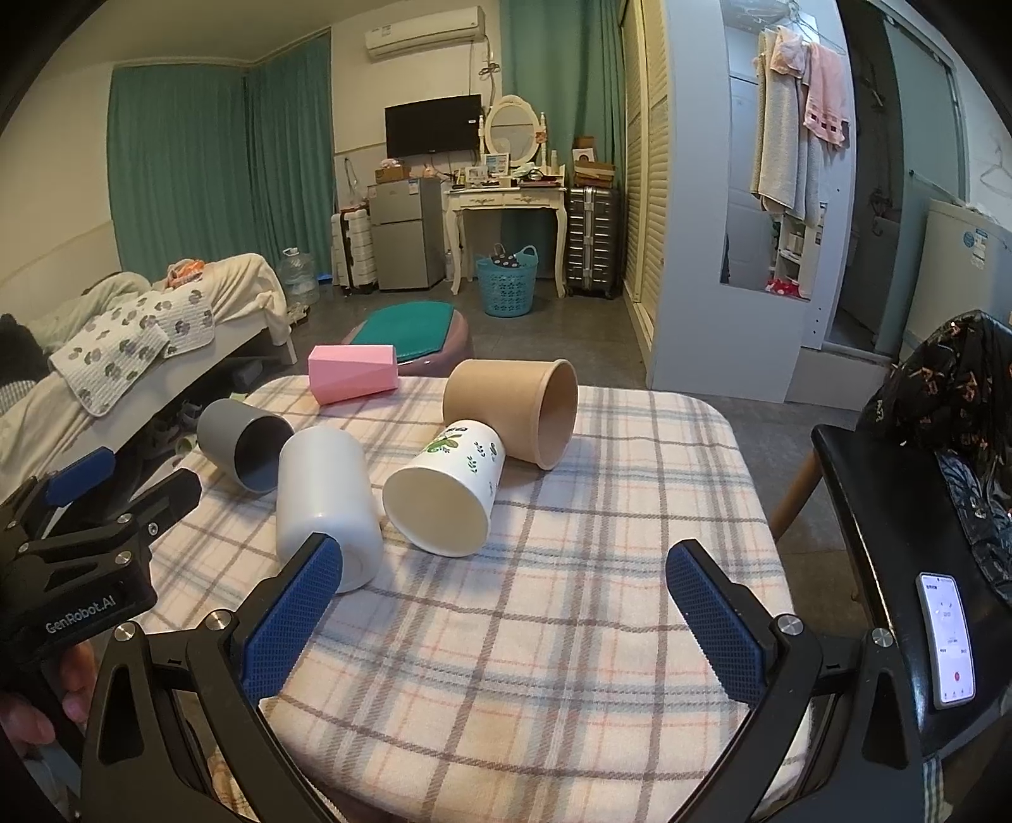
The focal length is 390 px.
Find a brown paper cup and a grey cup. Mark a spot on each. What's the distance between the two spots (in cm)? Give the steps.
Brown paper cup: at (525, 398), depth ≈ 28.0 cm
Grey cup: at (247, 458), depth ≈ 31.4 cm
Difference across the image ≈ 26.6 cm
Depth difference = 31.4 − 28.0 = 3.4 cm
Distance = √(difference across the image² + depth difference²) = √(26.6² + 3.4²) = 26.8 cm
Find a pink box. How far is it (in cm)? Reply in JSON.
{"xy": [342, 373], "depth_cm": 39.8}
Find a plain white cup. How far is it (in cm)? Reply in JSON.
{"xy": [324, 492], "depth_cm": 21.3}
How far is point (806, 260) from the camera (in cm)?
99.6
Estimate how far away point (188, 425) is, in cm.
121.2
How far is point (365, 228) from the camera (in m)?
2.408
